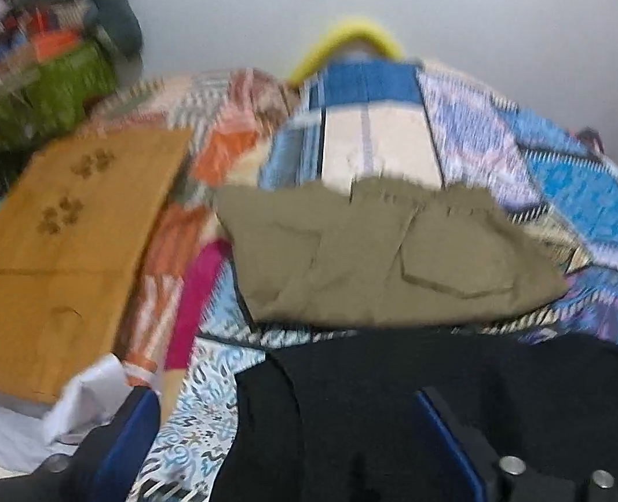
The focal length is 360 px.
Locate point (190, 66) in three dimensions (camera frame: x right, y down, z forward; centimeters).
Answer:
(-47.3, -78.9, 128.9)

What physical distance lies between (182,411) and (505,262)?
329 mm

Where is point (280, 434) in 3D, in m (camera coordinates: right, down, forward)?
(-0.014, 0.098, 0.172)

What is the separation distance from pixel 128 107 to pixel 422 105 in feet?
2.13

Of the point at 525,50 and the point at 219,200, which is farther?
the point at 525,50

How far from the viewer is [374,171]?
0.46m

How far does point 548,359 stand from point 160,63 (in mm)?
1581

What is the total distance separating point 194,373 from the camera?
24.9 centimetres

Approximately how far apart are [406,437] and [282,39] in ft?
4.66

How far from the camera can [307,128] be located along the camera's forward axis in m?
0.55

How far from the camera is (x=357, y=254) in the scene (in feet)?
1.01

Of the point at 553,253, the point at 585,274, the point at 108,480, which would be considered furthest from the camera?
the point at 553,253

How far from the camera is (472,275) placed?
311 mm

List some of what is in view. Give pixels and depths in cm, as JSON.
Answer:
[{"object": "patterned bedspread", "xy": [572, 184], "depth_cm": 46.1}, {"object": "wooden lap table", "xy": [62, 259], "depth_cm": 36.9}]

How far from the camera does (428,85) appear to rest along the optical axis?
1.867 feet

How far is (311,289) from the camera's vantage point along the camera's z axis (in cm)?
28.6

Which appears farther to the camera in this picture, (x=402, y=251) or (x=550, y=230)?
(x=550, y=230)

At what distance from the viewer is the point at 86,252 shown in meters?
0.38
